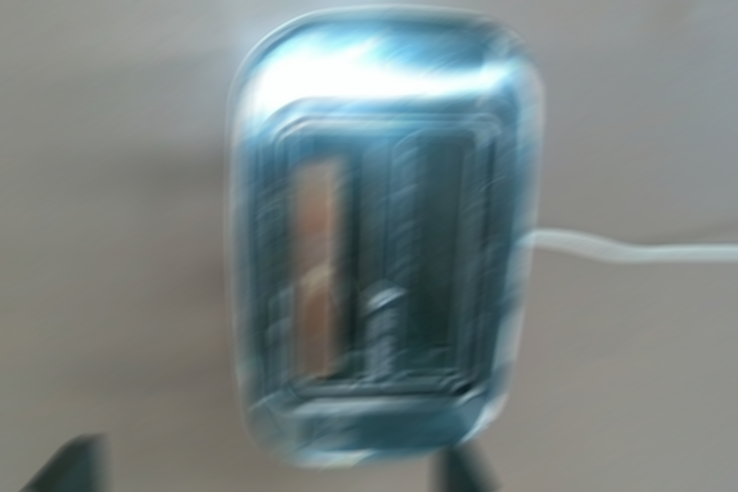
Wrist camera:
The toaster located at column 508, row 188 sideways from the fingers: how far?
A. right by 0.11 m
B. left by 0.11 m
A.
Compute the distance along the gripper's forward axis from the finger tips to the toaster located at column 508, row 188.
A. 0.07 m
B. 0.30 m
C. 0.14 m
C.
